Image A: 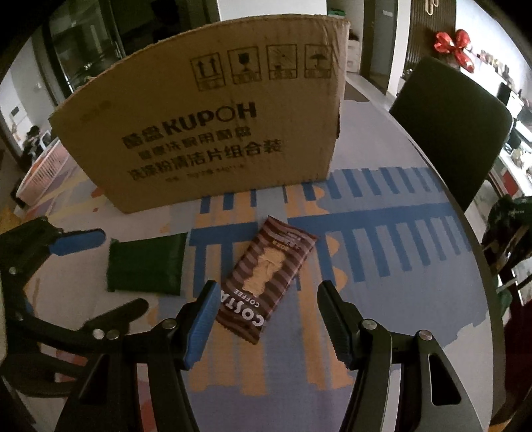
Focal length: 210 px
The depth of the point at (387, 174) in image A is 19.4 cm.
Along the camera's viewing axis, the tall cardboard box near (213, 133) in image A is 13.0 cm out.
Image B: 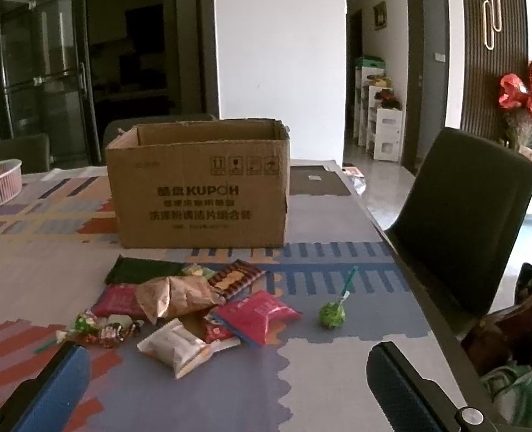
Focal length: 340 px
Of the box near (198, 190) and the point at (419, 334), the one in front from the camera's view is the point at (419, 334).
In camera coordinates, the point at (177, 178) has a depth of 40.3 cm.
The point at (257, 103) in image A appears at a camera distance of 11.3 cm.
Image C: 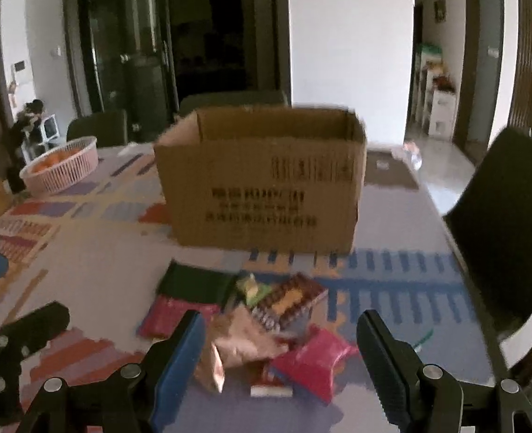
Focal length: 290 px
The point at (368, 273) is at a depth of 32.0 cm.
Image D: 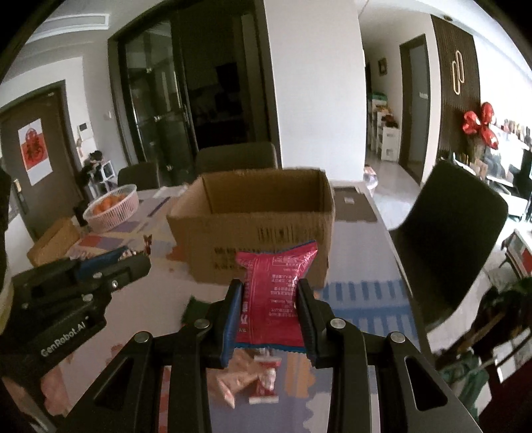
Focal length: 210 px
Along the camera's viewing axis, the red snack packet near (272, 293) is 10.8 cm out.
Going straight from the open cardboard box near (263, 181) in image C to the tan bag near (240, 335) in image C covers 15.7 cm.
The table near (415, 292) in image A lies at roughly 12.8 cm from the camera.
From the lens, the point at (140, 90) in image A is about 8.7 cm away.
